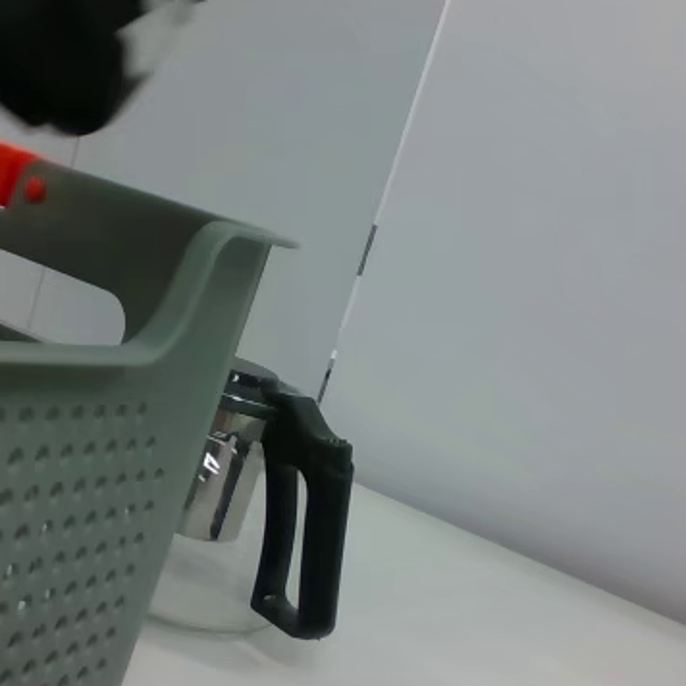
Prompt: What would the black loop handle located at [299, 442] measure tip to tip?
[A] 4.2 inches [B] 3.0 inches
Response: A

